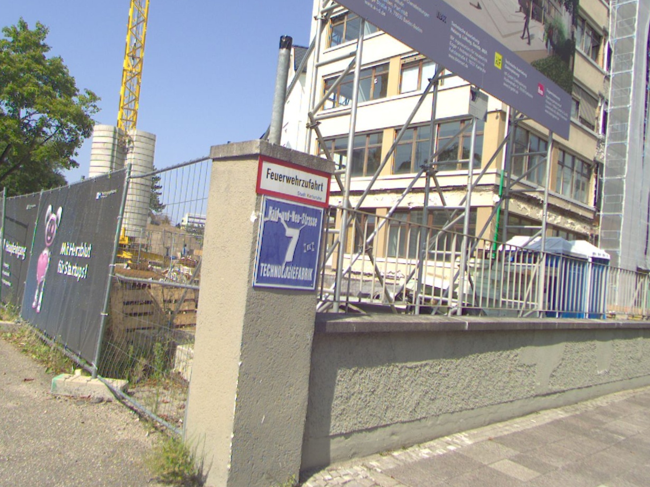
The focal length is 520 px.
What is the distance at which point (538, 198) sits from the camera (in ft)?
89.8

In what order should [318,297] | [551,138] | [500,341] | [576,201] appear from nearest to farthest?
[318,297] < [500,341] < [551,138] < [576,201]

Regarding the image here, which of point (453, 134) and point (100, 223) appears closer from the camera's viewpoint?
point (100, 223)

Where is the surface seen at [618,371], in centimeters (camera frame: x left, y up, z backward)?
(-404, -171, -771)

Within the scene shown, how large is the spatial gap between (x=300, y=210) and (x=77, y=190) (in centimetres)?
387

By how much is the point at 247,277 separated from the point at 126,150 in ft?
79.5

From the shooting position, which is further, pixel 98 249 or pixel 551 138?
pixel 551 138

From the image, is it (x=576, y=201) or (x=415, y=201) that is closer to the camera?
(x=415, y=201)

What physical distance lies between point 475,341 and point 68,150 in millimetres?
26422

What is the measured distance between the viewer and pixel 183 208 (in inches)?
146

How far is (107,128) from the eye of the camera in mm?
23957

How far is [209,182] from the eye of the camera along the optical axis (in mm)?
3146

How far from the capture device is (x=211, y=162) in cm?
314

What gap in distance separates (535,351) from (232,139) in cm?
413

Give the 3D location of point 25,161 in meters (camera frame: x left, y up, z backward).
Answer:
(16.78, 4.40, -27.42)

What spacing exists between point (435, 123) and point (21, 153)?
26.0 meters

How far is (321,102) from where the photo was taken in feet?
15.6

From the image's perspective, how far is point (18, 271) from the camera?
24.8 ft

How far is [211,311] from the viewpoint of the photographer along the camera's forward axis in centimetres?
1255

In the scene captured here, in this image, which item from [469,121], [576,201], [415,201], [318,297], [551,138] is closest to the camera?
[318,297]

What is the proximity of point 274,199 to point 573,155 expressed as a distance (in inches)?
1239

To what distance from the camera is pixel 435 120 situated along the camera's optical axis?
6272mm

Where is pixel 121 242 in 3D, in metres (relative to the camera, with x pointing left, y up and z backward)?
(1.87, 0.01, -4.59)
